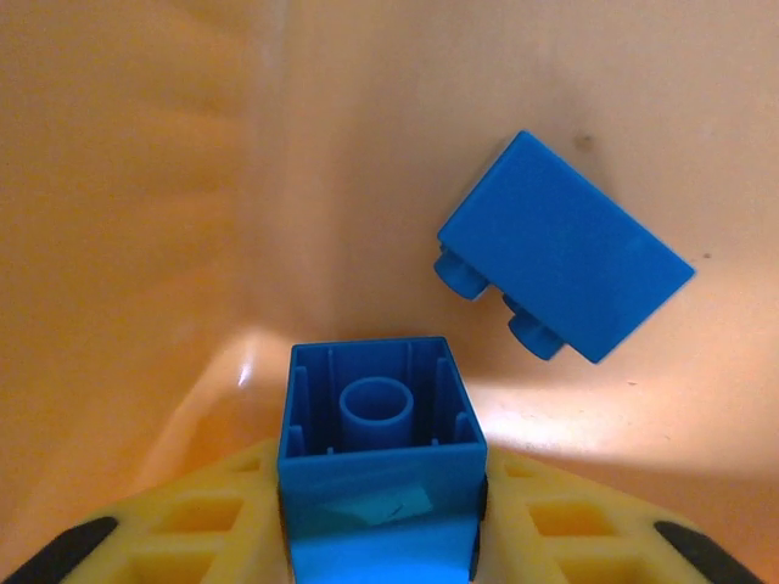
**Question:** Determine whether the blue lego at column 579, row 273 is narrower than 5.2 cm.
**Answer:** Yep

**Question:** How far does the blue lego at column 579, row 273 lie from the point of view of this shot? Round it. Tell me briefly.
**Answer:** About 7 cm from the camera.

